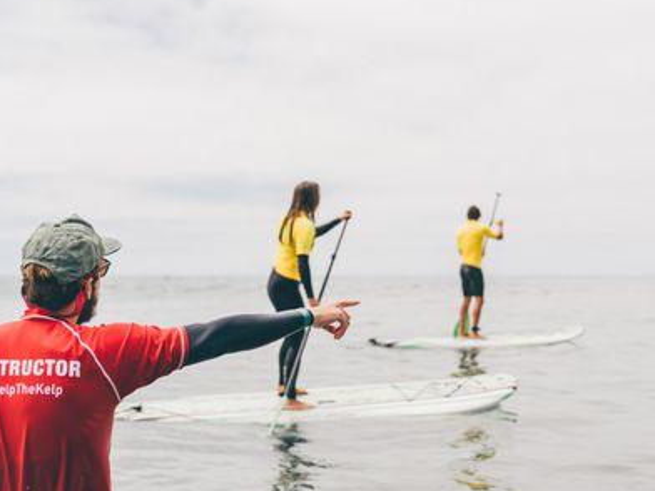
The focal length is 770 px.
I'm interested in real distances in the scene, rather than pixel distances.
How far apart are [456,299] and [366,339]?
3776 cm

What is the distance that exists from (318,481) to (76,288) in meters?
4.96

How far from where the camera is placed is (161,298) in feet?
206

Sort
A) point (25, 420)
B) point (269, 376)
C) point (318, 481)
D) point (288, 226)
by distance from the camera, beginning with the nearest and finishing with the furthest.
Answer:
point (25, 420) → point (318, 481) → point (288, 226) → point (269, 376)

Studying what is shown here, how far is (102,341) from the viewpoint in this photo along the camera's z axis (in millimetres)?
2304

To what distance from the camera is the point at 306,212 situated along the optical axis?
8.91 meters

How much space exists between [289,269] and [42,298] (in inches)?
264

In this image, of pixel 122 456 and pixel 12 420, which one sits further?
pixel 122 456

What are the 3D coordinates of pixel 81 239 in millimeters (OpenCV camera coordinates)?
(-758, -17, 2415)

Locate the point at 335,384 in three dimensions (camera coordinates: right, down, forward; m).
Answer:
(0.13, 2.39, 13.25)

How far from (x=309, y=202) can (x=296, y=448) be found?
2732 millimetres

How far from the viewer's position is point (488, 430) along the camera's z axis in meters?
8.85

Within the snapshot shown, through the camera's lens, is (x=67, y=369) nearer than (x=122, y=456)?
Yes

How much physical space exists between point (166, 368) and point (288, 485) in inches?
187

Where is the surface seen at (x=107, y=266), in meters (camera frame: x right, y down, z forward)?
(-0.75, 0.07, 2.66)

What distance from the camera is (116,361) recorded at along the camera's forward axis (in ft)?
7.60

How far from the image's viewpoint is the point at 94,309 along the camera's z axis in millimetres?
2592

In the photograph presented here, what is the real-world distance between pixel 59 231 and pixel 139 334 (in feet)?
1.34

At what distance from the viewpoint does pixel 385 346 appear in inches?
715

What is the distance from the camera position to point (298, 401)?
9.66 metres

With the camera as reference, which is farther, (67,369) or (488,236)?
(488,236)

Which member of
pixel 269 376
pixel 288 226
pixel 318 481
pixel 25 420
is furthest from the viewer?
pixel 269 376

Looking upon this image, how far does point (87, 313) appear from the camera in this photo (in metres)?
2.58
